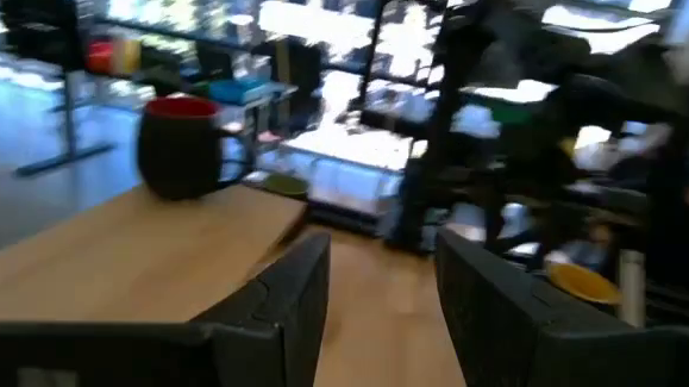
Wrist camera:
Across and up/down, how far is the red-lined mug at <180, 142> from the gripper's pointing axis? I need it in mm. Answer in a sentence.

Shift 193 mm to the left and 53 mm down.

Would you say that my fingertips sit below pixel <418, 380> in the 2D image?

No.

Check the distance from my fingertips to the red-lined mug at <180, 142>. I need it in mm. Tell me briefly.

Something like 373 mm.

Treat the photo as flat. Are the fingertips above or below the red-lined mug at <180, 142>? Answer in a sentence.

The fingertips appear below the red-lined mug at <180, 142> in the photo.

